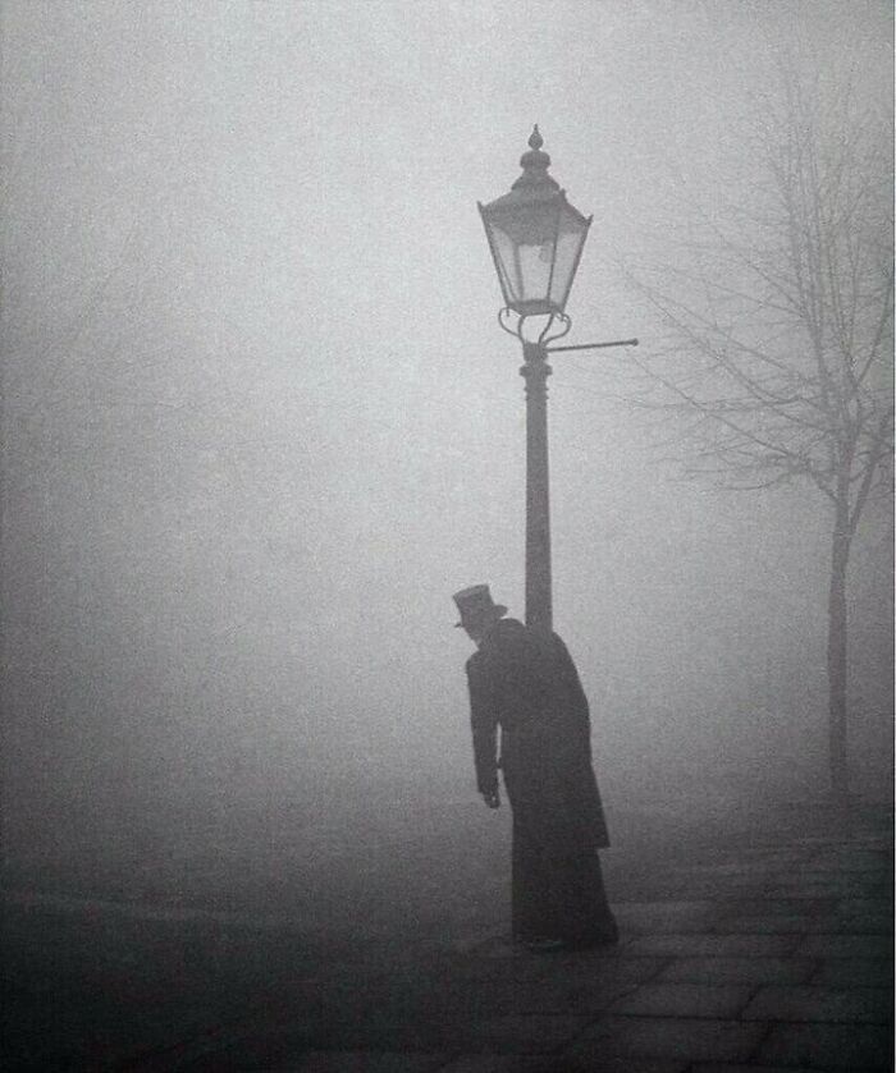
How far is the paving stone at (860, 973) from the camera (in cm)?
406.6
